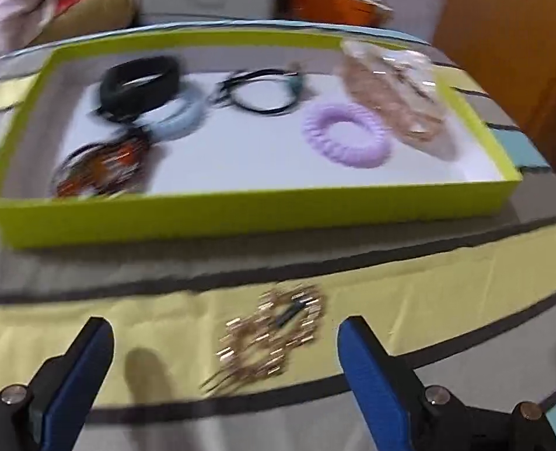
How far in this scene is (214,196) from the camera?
0.13m

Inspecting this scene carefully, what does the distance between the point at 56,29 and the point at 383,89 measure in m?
0.74

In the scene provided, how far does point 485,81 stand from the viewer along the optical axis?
2.633 ft

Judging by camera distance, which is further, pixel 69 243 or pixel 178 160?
pixel 178 160

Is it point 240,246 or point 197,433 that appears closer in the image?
point 197,433

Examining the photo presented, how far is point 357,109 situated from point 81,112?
17.9 cm

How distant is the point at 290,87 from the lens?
22.7cm

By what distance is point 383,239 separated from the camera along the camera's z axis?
0.17 m

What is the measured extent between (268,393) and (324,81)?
8.64 inches

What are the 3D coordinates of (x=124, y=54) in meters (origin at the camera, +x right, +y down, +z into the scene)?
(-0.103, -0.121, 0.213)

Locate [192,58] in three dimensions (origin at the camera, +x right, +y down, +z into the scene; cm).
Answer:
(-5.7, -11.9, 23.0)

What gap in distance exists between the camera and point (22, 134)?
0.495 feet

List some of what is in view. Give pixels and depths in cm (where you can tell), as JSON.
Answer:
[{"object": "lilac coil tie", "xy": [346, 134]}, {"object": "gold bracelet", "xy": [273, 333]}, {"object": "lime-green tray", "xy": [230, 216], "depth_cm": 14.5}, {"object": "clear peach hair clip", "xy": [396, 94]}, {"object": "dark beaded bracelet", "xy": [104, 169]}, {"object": "pale blue coil tie", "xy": [177, 111]}]

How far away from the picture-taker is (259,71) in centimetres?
23.8

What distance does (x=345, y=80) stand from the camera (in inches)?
9.63

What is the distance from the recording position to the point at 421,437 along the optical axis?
0.217 feet

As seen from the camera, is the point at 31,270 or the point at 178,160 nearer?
the point at 31,270

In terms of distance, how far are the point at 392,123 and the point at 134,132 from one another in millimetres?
160
